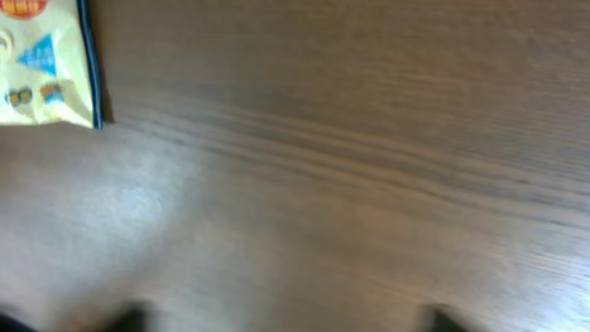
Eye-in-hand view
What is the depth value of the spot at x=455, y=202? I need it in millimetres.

239 millimetres

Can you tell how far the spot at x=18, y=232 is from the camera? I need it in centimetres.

46.3 centimetres

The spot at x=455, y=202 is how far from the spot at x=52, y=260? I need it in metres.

0.432 metres

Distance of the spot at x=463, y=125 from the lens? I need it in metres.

0.224 metres

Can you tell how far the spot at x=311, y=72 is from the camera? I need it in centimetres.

25.1 centimetres

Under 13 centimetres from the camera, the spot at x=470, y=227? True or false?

false

